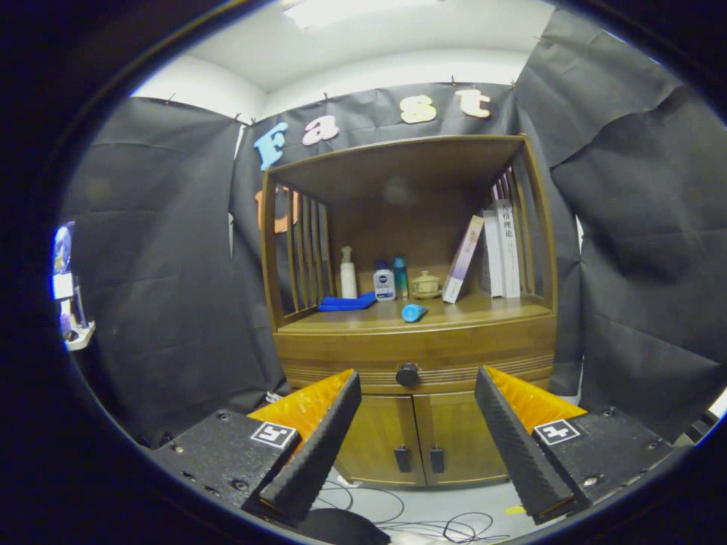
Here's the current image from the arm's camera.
Please verify whether the lens is less than 100 cm from the white spray bottle at pixel (x=347, y=277).
Yes
Tell which is farther away: the countertop at pixel (x=471, y=309) or the little lidded ceramic pot at pixel (x=425, y=284).
The little lidded ceramic pot
Camera-to-drawer at pixel (x=351, y=356) range? Use centimeters.
42.2 cm
How far is the cabinet at pixel (x=412, y=356) from where the picture was taken? Use centimeters.
39.1 cm
